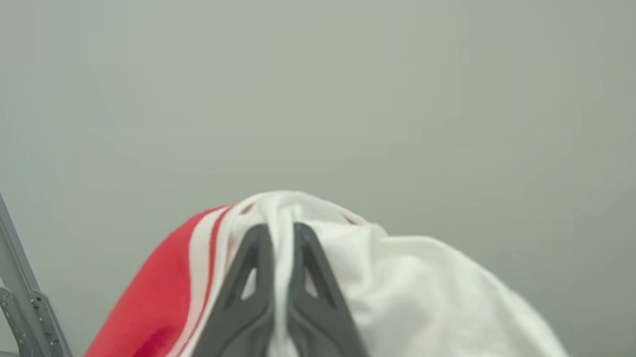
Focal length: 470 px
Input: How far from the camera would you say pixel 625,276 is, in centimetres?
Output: 63 centimetres
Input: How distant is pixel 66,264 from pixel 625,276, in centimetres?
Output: 82 centimetres
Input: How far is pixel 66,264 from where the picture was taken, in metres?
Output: 0.75 metres
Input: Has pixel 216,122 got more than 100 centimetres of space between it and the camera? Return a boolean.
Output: False
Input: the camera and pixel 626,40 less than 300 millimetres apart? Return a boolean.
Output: False
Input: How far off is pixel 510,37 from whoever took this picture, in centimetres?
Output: 55 centimetres
